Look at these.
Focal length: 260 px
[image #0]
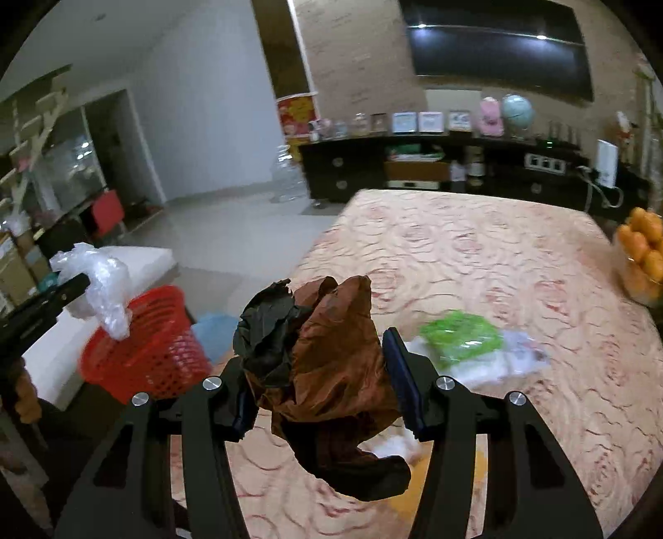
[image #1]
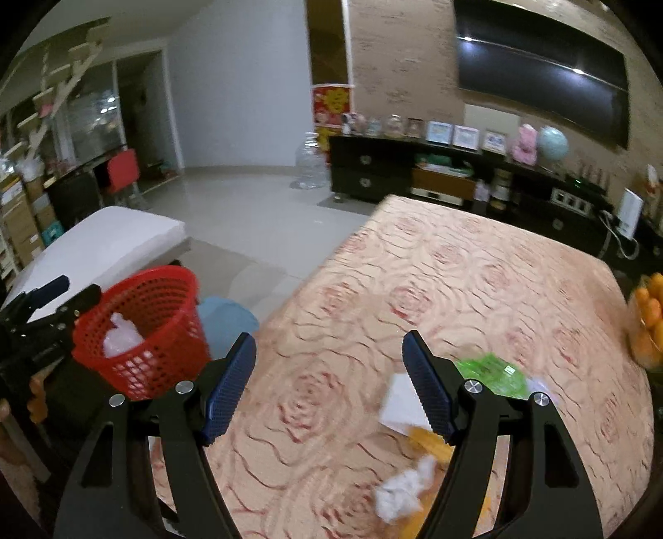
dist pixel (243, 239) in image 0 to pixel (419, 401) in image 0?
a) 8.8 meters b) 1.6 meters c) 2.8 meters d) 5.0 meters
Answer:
b
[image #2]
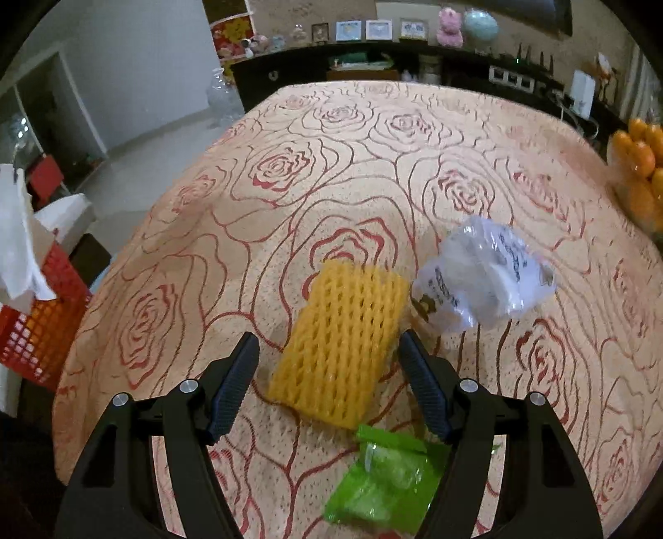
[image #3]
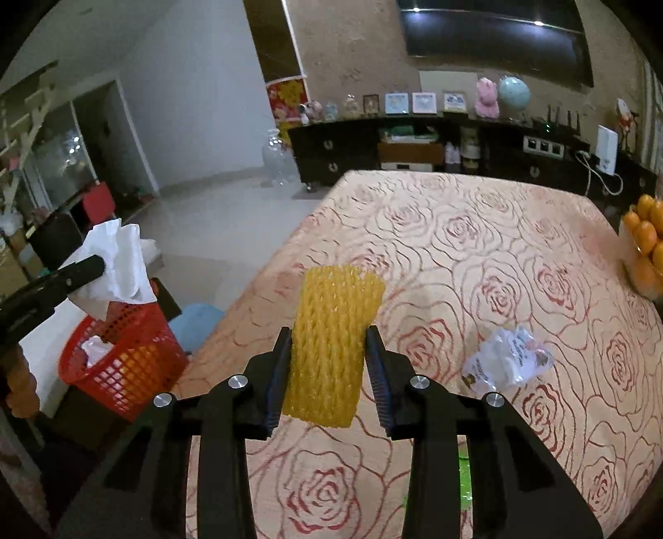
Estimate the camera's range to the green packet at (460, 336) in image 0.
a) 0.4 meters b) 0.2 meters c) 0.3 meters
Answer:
b
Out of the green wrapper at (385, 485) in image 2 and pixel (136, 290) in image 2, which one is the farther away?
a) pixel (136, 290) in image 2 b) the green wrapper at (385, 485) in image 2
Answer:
a
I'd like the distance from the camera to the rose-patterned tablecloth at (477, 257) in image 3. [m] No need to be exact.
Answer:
0.3 meters.
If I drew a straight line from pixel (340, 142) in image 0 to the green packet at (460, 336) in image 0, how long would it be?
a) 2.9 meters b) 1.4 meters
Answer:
b
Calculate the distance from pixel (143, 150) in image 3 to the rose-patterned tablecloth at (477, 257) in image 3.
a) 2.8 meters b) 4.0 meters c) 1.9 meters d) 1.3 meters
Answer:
b
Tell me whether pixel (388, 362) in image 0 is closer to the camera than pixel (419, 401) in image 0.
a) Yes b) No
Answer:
b
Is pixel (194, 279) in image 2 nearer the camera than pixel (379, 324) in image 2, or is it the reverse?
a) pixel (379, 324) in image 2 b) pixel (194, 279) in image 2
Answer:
a
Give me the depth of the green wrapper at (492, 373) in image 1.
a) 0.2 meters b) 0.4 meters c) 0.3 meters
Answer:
a
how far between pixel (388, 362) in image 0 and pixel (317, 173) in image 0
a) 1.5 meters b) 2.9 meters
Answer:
a
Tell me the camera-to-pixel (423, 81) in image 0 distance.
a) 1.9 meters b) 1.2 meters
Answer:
b
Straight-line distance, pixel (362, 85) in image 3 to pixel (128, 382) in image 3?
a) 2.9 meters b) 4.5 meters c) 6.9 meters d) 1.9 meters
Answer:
d
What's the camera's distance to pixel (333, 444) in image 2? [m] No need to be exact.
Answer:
0.1 meters.
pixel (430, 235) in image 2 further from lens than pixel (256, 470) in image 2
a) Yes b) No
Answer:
a
